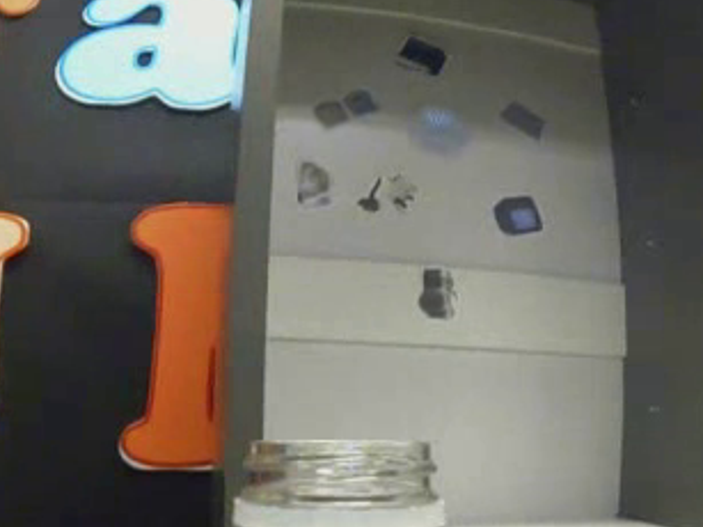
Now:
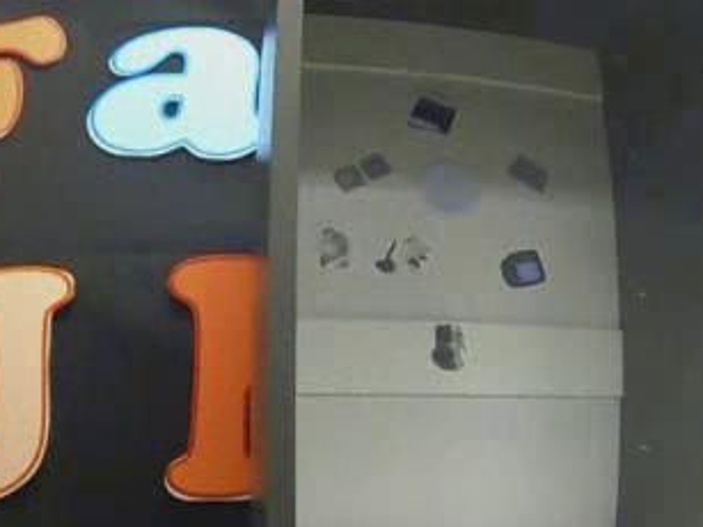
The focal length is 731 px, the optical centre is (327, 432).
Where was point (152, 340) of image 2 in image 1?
[111, 292]
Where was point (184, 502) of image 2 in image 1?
[139, 472]
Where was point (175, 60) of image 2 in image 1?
[151, 12]
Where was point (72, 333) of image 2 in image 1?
[24, 284]
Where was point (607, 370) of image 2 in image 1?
[610, 326]
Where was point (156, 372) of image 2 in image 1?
[114, 326]
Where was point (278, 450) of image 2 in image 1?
[242, 335]
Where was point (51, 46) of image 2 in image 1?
out of view
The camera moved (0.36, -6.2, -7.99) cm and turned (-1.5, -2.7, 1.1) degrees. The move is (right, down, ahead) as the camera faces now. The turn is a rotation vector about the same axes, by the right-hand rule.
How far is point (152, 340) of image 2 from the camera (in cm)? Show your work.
Match in image 1: (111, 292)
Lens distortion: too large to triangulate
Depth by eye ≈ 83.6 cm
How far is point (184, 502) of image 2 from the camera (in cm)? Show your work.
Match in image 1: (139, 472)
Lens distortion: too large to triangulate
Depth by eye ≈ 84.1 cm
